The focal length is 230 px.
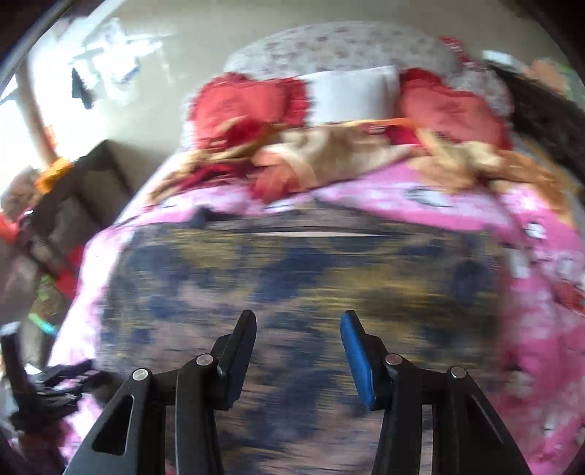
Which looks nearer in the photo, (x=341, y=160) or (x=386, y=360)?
(x=386, y=360)

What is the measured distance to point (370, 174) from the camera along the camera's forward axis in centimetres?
27.4

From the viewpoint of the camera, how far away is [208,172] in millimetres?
302

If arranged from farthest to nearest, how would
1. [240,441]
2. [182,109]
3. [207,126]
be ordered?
[182,109] > [207,126] > [240,441]

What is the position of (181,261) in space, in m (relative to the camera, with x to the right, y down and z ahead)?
(-0.127, 0.004, 0.231)

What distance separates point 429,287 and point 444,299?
0.01m

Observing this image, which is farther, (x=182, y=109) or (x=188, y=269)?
(x=182, y=109)

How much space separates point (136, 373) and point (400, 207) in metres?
0.25

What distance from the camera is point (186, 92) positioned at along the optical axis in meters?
0.87

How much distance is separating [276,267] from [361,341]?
0.12 metres

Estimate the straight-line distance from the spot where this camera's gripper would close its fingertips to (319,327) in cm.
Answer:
4.4

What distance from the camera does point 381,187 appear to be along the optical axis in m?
0.25

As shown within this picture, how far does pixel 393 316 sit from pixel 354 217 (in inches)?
3.71

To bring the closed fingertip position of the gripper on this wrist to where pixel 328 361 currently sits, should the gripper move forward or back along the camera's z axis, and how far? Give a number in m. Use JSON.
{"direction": "forward", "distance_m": 0.023}

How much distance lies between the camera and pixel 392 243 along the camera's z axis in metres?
0.17

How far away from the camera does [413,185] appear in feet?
0.79

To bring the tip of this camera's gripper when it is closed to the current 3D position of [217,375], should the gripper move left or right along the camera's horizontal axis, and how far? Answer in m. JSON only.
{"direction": "left", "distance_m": 0.029}

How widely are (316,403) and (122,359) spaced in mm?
231

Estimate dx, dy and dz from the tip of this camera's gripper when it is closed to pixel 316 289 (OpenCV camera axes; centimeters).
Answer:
(1.6, -1.1, 5.1)

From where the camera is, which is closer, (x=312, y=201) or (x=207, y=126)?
(x=312, y=201)

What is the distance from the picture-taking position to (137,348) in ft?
0.65

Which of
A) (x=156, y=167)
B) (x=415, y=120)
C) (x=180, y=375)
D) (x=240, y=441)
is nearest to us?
(x=180, y=375)

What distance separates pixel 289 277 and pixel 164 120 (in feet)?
4.60

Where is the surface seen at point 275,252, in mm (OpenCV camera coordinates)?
(-18, -5, 208)

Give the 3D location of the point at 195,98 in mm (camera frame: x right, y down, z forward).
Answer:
(-381, -611, 640)

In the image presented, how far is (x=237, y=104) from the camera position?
1.799ft

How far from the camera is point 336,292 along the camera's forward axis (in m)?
0.17
